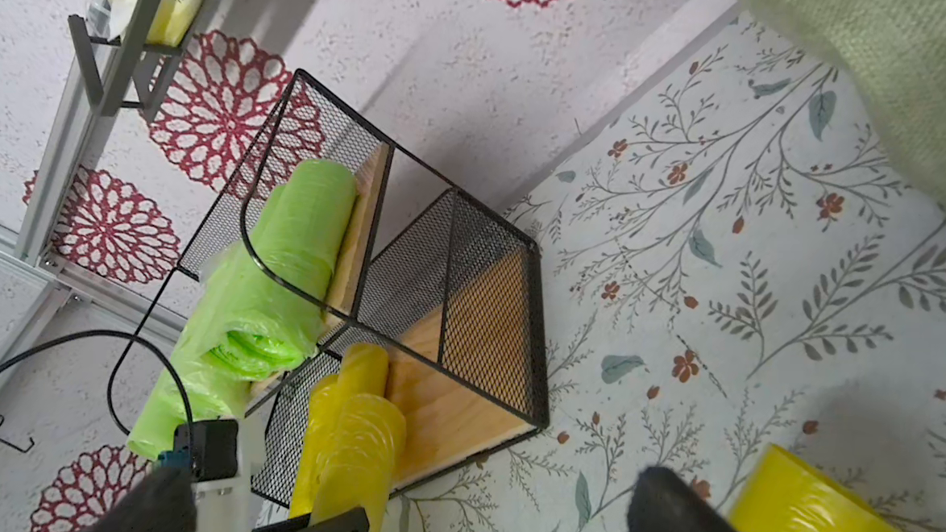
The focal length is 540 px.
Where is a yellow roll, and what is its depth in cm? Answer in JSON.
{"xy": [370, 432], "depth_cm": 45.7}
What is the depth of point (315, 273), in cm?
34.9
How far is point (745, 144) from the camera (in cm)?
35.1
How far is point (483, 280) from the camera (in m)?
0.508
